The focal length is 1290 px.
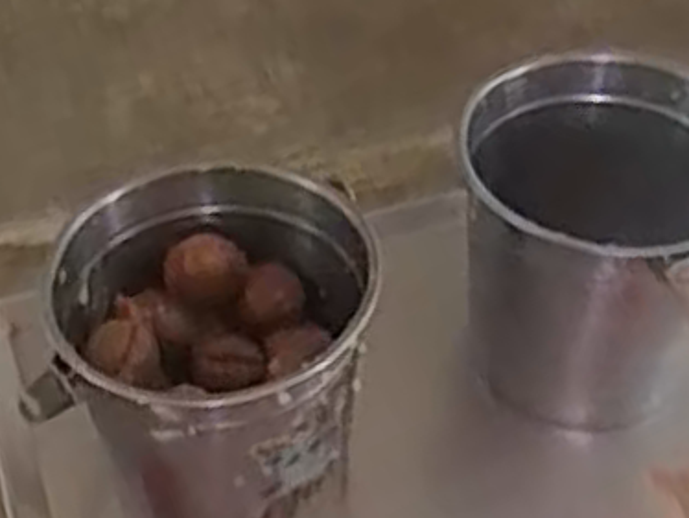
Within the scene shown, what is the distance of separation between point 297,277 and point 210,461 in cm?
10.0

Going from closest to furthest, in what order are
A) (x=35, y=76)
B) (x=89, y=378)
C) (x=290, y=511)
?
(x=89, y=378) → (x=290, y=511) → (x=35, y=76)

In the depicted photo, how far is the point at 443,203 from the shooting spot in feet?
2.367

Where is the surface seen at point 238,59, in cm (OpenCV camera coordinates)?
(-18.0, -33.8, 218.0)

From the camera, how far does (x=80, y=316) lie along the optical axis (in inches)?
21.25

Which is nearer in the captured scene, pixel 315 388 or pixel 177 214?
pixel 315 388

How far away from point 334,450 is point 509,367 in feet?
0.452

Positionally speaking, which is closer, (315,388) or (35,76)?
(315,388)

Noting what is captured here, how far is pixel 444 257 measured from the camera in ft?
2.381

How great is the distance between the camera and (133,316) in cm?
53.8

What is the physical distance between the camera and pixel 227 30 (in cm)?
220.0

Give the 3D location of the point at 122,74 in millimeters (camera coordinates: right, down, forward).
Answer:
(-379, -314, 2183)

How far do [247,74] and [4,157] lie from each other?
421mm

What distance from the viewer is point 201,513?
538mm

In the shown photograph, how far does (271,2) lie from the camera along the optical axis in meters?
2.228

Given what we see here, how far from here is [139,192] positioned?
55.0 centimetres

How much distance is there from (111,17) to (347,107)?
19.75 inches

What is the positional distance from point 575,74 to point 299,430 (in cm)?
22.4

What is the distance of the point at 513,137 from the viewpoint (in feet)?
2.094

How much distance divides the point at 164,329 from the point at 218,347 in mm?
25

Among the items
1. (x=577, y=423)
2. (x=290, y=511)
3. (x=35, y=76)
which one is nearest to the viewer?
(x=290, y=511)

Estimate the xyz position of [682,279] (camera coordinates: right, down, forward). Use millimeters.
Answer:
(135, 8, 524)
